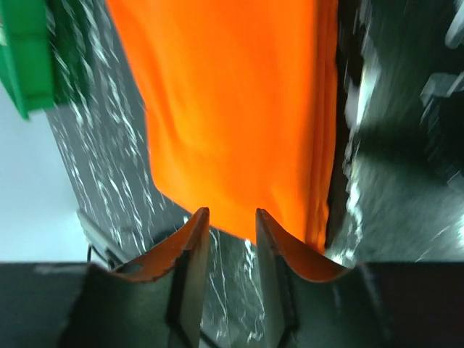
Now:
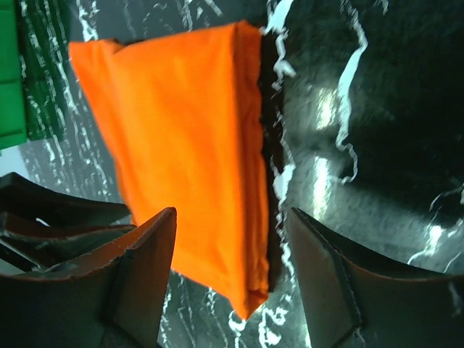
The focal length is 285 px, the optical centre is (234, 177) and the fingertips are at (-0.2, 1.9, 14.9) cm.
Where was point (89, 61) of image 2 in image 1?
out of view
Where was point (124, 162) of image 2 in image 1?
[158, 103]
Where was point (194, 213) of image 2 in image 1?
[242, 148]
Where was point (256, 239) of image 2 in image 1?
[319, 176]
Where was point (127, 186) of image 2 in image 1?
[160, 131]
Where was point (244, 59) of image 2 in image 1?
out of view
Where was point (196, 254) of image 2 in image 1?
[241, 202]
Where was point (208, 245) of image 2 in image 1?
[259, 188]
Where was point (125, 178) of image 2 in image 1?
[159, 120]
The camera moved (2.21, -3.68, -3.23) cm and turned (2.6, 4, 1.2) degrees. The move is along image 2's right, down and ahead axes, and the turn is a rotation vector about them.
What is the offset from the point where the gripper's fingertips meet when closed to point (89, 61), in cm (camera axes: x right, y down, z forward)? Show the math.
In image 1: out of view, so can't triangulate
Depth ≈ 23.3 cm
Right of the camera = (x - centre x) × depth / focal length = (89 - 234) × 23.3 / 285 = -11.9 cm
Down from the camera = (y - centre y) × depth / focal length = (61 - 177) × 23.3 / 285 = -9.5 cm
Offset = (right, down, depth) - fingertips = (-11.9, -9.5, 23.3) - (-0.2, 1.9, 14.9) = (-11.7, -11.4, 8.4) cm
Is that point where the fingertips would close? no
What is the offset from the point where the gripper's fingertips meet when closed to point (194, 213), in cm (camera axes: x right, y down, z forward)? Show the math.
In image 1: (242, 148)
Lens distortion: small
With the camera's turn undone = (242, 148) rotated by (-2.6, -4, -1.2) degrees = (222, 161)
Disparity in y = 161 - 213 = -52 px
Pixels from centre = 161 - 177 = -16 px
Depth = (focal length × move down - pixels from centre × move ahead) / disparity = (285 × (-3.68) - (-16) × (-3.23)) / (-52) = (-1048.8 - 51.68) / (-52) = -1100.48 / (-52) = 21.2 cm
Right of the camera = (x - centre x) × depth / focal length = (194 - 234) × 21.2 / 285 = -3.0 cm
Down from the camera = (y - centre y) × depth / focal length = (213 - 177) × 21.2 / 285 = 2.7 cm
Offset = (right, down, depth) - fingertips = (-3.0, 2.7, 21.2) - (-0.2, 1.9, 14.9) = (-2.8, 0.8, 6.3) cm
Is that point where the fingertips would close? no
